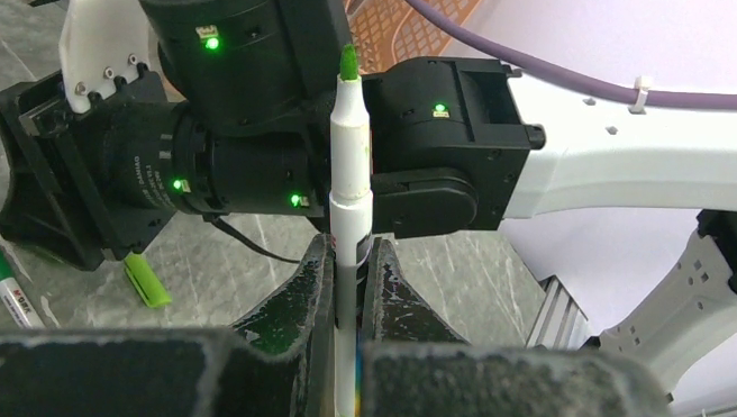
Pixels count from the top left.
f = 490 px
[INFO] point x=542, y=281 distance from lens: 82.0 cm
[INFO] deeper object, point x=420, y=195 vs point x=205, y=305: point x=205, y=305
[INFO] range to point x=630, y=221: 72.8 cm
